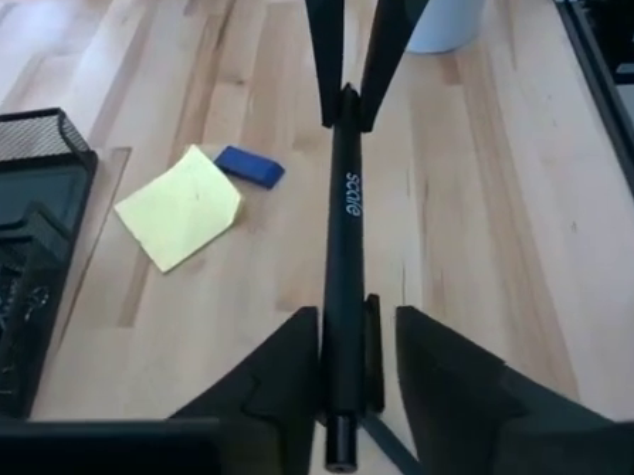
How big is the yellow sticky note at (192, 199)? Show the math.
True span: about 7.7 cm
Endpoints: (138, 242), (226, 174)
Apparent span = sqrt((226 - 138)^2 + (242 - 174)^2) = 111 px
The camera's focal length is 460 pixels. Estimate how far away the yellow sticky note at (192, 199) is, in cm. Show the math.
Depth = focal length * true span / apparent span = 460 * 7.7 / 111 = 31.9 cm
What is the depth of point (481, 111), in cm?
35.6
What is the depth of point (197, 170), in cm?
34.0
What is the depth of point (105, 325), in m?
0.285
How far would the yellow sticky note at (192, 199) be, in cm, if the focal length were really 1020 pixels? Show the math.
Depth = focal length * true span / apparent span = 1020 * 7.7 / 111 = 70.8 cm
